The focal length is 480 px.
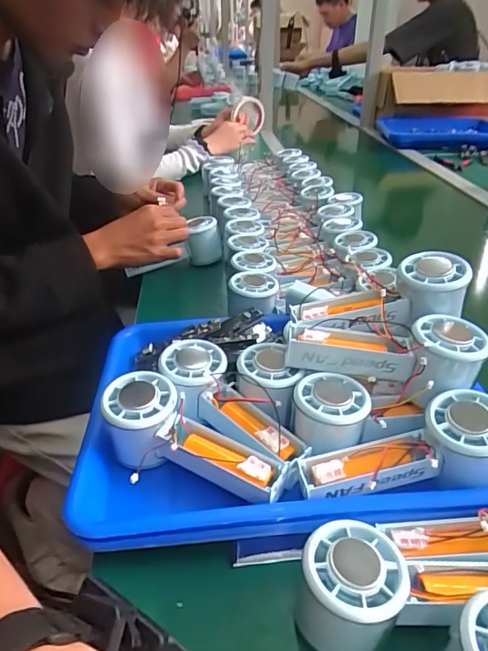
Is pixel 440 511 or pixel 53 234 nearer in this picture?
pixel 440 511

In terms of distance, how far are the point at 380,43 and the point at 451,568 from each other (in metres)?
1.472

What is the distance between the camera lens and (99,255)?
2.166ft

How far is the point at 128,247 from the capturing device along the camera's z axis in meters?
0.656

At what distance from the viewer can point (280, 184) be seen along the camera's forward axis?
0.914 m

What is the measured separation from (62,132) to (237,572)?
72.9cm

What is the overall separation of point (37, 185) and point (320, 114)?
76.24 inches

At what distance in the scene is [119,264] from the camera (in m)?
0.671

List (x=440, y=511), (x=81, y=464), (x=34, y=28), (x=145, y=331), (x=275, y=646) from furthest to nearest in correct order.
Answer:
(x=34, y=28), (x=145, y=331), (x=81, y=464), (x=440, y=511), (x=275, y=646)

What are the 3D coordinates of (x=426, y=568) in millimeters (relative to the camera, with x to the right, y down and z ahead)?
(110, 147, 291)

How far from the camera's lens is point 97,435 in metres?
0.387

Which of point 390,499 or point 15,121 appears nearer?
point 390,499

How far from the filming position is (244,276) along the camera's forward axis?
570mm

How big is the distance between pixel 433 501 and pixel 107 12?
2.021ft

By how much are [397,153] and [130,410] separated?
1.212 meters

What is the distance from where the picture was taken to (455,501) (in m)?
0.323

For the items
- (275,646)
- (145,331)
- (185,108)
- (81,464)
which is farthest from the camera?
(185,108)

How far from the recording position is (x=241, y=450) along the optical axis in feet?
1.170

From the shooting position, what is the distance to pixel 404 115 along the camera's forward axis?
57.48 inches

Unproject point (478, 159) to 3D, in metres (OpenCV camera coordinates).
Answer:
(0.574, -0.406, 1.175)

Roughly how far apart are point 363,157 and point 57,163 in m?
0.995

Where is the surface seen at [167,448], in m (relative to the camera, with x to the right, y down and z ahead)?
(-0.061, 0.098, 0.382)

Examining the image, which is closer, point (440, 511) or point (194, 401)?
point (440, 511)
